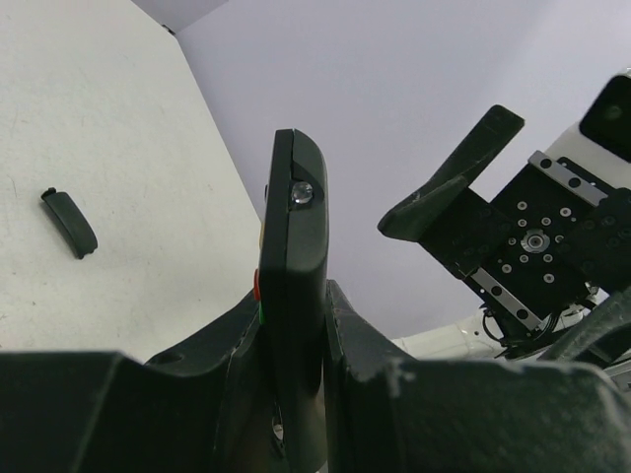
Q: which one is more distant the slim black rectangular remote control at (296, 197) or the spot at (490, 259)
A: The spot at (490, 259) is further away.
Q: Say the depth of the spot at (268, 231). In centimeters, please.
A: It's 8.3 cm away.
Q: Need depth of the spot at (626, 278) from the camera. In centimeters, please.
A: 20.9 cm from the camera.
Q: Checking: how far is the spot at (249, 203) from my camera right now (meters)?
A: I'd estimate 0.835 m.
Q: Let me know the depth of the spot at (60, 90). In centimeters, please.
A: Estimated at 40.5 cm.
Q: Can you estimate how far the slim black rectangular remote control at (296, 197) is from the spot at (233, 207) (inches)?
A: 26.2 in
